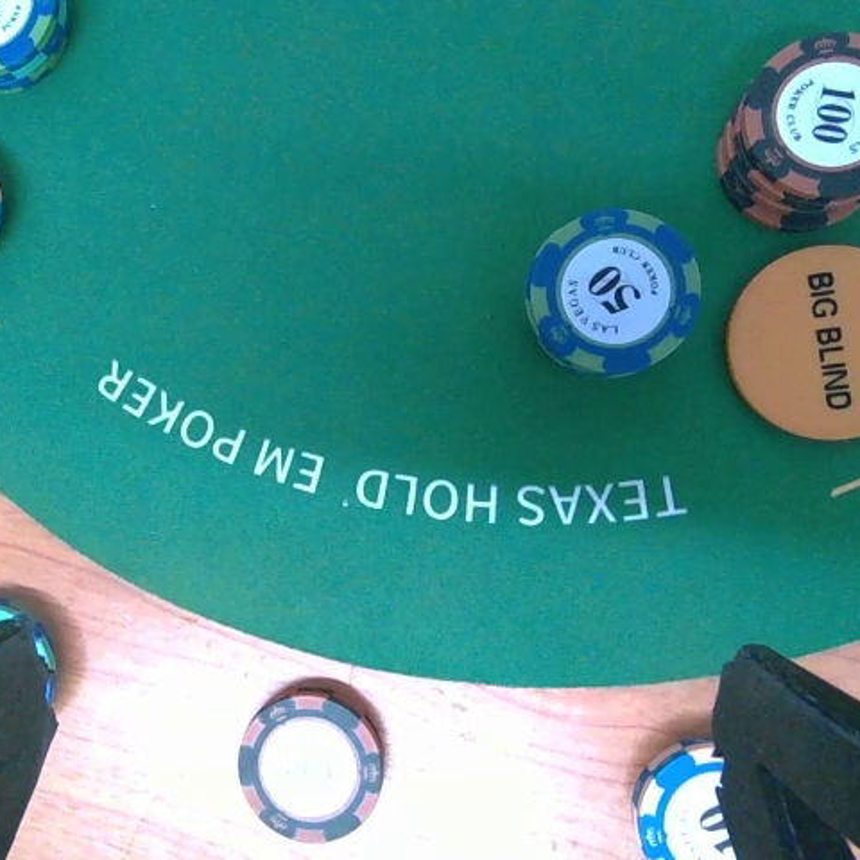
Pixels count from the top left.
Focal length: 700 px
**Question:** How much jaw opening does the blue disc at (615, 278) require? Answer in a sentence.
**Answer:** The real-world width of the blue disc at (615, 278) is close to 4.1 centimeters.

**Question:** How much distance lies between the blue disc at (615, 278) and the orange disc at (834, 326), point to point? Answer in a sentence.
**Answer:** The Euclidean distance from the blue disc at (615, 278) to the orange disc at (834, 326) measures 5.8 centimeters.

